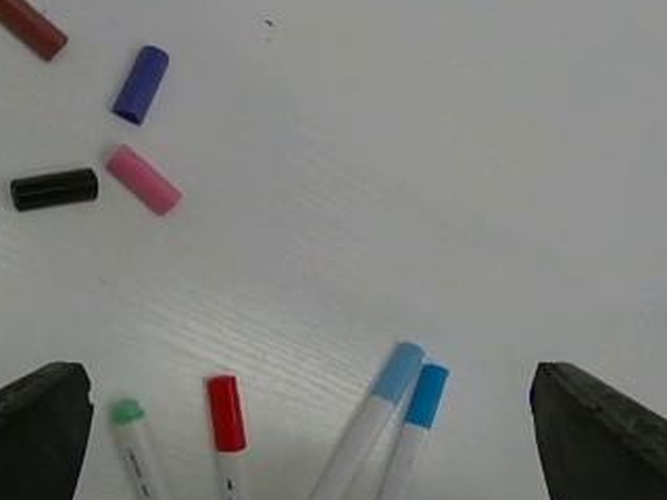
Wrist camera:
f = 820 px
I want to know how far the spot at <499, 153> is from the camera. In centimeters, please. No need to be exact. Format: JSON Answer: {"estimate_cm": 42}
Depth reading at the spot at <324, 376>? In centimeters, please. No need to be exact. Format: JSON Answer: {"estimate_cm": 36}
Now find how far the spot at <522, 42> is from the spot at <48, 96>. In centimeters, please. No need to be exact. Format: JSON Answer: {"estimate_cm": 24}
